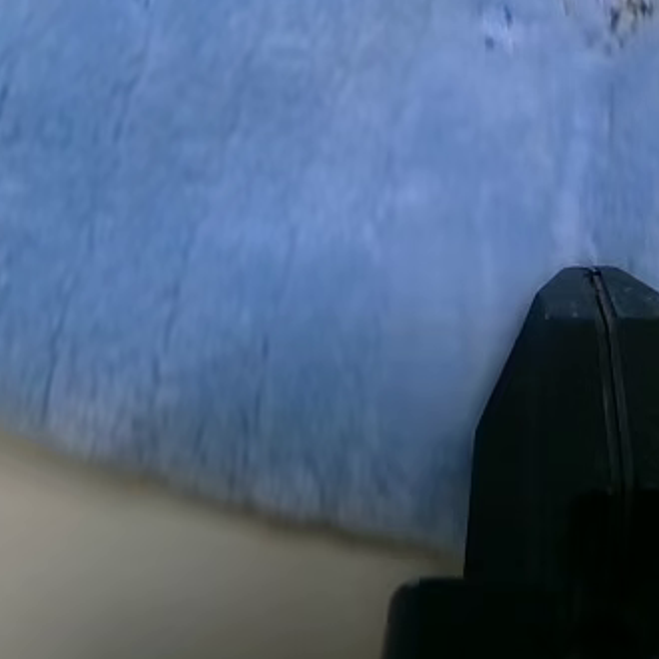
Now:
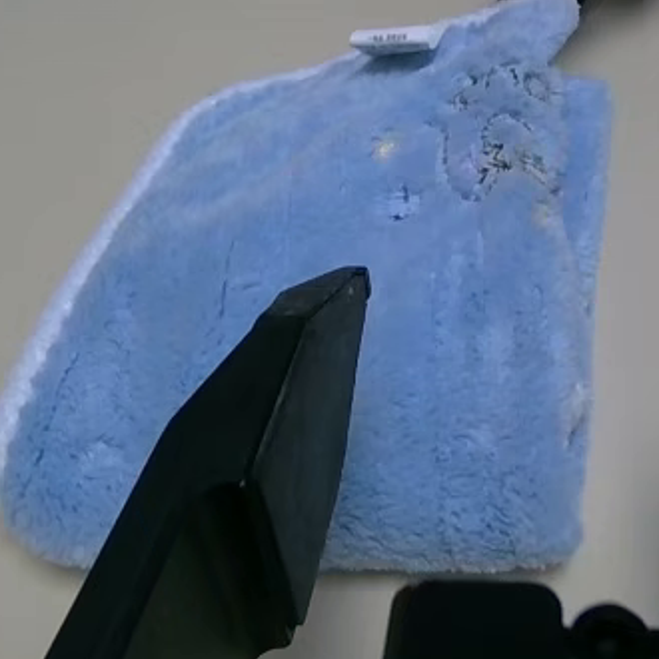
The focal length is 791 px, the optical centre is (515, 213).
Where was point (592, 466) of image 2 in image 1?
hidden
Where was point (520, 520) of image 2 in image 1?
hidden
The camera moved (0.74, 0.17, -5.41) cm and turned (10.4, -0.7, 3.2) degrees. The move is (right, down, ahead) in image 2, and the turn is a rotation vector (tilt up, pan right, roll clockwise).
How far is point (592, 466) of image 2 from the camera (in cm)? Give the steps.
Match in image 1: hidden, so can't triangulate
Depth ≈ 18.2 cm
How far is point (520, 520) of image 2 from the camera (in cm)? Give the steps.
Match in image 1: hidden, so can't triangulate
Depth ≈ 16.4 cm
